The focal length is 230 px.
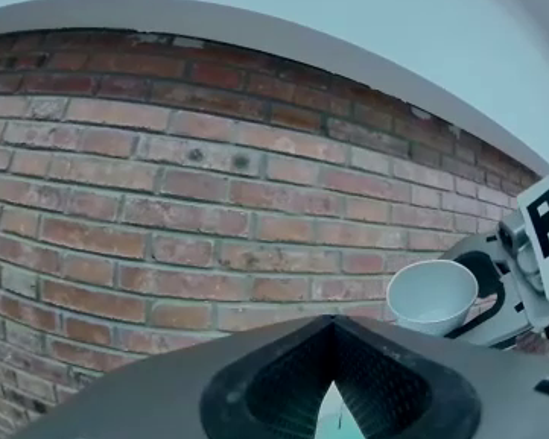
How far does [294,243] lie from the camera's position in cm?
43.2

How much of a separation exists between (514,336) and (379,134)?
478 mm

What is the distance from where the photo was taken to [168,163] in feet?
1.309

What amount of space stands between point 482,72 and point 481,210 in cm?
42.3

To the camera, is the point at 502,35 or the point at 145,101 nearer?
the point at 145,101

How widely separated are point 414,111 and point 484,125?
20.4 cm

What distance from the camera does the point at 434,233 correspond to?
49.0 cm

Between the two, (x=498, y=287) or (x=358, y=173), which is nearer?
(x=498, y=287)

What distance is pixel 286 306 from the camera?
0.424 meters

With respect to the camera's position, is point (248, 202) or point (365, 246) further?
point (365, 246)

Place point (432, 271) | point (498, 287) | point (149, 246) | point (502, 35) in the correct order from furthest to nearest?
point (502, 35) → point (149, 246) → point (432, 271) → point (498, 287)

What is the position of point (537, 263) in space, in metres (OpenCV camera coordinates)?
(0.176, 0.035, 0.092)

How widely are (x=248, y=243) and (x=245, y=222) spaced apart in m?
0.038

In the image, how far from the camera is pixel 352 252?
45.0cm

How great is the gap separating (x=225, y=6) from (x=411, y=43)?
36.9 cm

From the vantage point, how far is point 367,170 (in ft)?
1.518

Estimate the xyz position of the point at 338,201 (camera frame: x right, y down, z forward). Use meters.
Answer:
(0.128, -0.037, 0.449)

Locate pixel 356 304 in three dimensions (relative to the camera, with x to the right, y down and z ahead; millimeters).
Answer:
(167, 184, 448)

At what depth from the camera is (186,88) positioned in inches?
15.96

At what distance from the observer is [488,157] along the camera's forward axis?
0.544m

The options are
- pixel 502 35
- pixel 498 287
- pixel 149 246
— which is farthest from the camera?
pixel 502 35

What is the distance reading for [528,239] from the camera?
0.339ft

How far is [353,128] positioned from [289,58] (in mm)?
200
